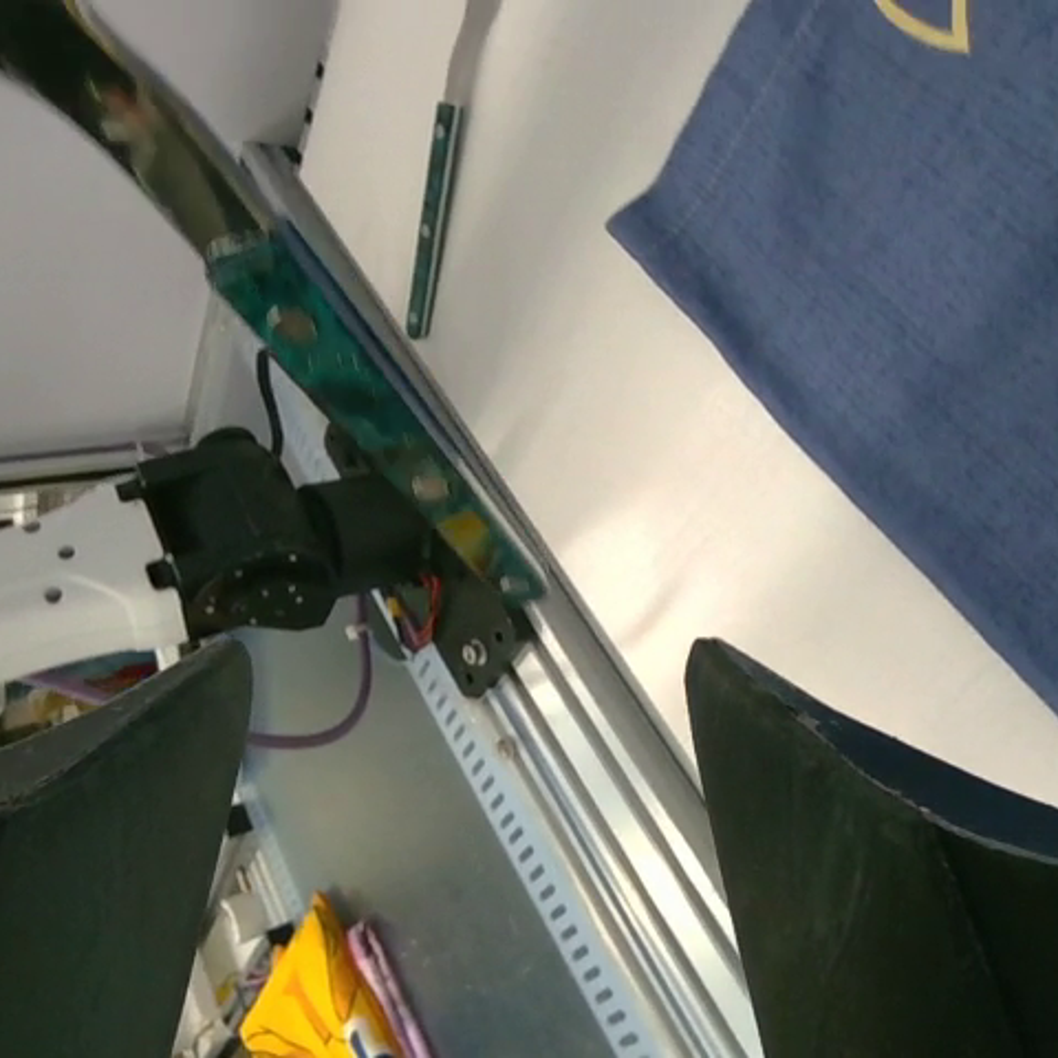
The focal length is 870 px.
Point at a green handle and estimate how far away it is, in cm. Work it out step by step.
Location: (448, 115)
Opposite edges: (416, 335), (451, 104)
Apparent span = sqrt((451 - 416)^2 + (335 - 104)^2) = 234 px
Actual span: about 11.2 cm
Distance from the camera = focal length * actual span / apparent span = 870 * 11.2 / 234 = 41.6 cm
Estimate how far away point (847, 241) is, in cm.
26.0
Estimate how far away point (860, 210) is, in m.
0.254
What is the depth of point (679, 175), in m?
0.301
